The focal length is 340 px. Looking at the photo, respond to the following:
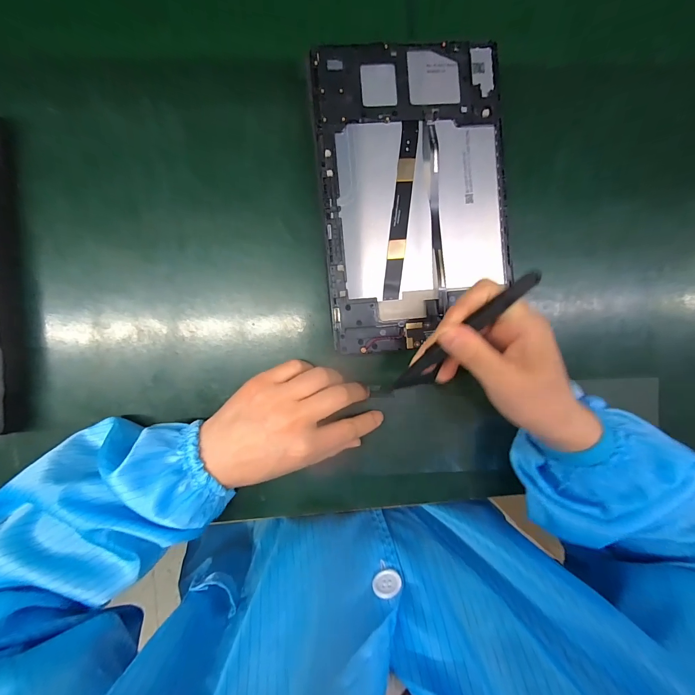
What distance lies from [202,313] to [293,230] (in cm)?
10.6

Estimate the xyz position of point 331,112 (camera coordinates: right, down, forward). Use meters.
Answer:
(-0.012, -0.186, 0.265)

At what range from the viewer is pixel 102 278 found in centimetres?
27.6

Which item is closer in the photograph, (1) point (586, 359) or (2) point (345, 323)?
(2) point (345, 323)

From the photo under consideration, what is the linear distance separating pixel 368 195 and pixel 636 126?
0.26 metres

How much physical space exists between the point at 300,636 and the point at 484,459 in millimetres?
219

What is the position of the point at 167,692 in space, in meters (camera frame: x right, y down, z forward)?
(-0.096, 0.183, 0.178)

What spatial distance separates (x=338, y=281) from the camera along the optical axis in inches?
10.71

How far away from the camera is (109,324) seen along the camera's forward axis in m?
0.28

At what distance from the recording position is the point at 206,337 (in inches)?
11.46

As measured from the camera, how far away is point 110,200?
0.900 feet

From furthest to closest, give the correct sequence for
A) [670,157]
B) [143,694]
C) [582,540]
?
[670,157]
[582,540]
[143,694]

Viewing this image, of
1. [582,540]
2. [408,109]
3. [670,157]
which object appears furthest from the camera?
[670,157]

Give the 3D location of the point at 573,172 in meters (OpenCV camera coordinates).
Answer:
(0.202, -0.157, 0.300)

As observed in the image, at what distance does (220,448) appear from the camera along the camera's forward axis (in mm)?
247

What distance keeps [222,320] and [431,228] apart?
19.3cm

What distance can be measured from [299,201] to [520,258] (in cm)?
20.5

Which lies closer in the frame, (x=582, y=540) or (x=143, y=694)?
(x=143, y=694)

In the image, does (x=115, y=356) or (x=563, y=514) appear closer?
(x=563, y=514)

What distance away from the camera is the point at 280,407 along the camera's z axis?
23.9 cm

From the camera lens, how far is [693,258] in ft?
1.04

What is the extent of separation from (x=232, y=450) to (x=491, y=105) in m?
0.34

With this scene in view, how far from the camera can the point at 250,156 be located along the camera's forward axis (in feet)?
0.94
